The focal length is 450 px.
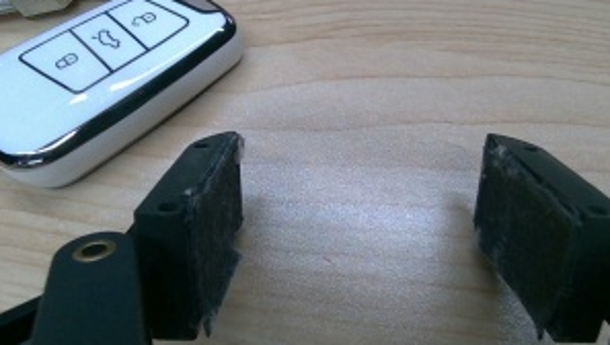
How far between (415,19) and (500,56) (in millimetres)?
28

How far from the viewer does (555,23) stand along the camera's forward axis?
13.6 cm

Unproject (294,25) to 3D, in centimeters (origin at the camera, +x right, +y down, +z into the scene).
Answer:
(-0.3, -4.6, 13.8)

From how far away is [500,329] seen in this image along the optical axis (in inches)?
3.79

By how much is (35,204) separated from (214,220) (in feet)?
0.205

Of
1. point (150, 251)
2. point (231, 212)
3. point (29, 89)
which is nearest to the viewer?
point (150, 251)

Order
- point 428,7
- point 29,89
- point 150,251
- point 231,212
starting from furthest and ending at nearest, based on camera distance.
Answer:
point 428,7, point 29,89, point 231,212, point 150,251

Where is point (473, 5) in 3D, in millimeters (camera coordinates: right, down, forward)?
(55, -54, 140)

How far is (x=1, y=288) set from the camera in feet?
0.340

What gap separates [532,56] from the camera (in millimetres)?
130

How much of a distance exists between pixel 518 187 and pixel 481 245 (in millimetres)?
30

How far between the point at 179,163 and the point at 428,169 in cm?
6.4

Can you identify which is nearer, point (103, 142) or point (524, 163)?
point (524, 163)

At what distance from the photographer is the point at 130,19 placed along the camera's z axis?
11.8cm

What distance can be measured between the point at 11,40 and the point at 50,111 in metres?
0.050

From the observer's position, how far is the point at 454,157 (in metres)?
0.116

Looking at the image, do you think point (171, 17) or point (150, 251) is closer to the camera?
point (150, 251)

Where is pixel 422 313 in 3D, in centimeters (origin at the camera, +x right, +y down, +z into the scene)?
(2.6, 3.1, 9.8)

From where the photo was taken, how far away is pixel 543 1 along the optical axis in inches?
5.52

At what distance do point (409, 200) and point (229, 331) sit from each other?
0.052 m

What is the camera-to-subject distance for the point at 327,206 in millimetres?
110

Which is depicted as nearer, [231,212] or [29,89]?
[231,212]

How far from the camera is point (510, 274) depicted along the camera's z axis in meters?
0.080
